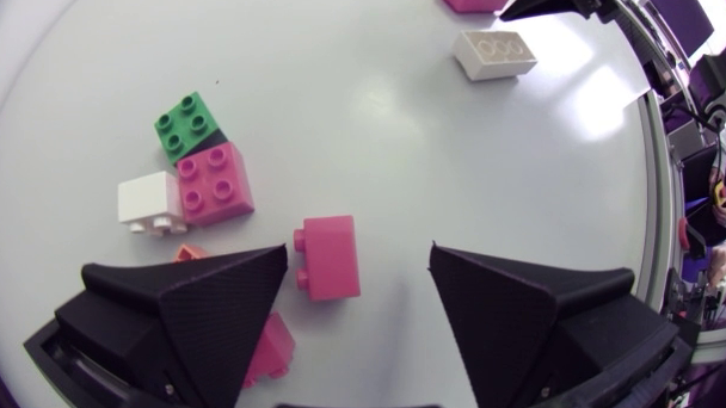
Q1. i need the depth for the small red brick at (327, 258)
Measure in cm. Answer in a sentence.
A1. I'd estimate 10.0 cm.

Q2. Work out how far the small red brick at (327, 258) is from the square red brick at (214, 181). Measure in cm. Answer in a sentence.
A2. That's roughly 6.3 cm.

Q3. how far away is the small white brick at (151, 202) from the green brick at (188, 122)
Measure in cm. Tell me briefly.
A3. approx 4.7 cm

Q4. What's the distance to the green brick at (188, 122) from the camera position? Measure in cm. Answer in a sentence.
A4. It's about 11.4 cm away.

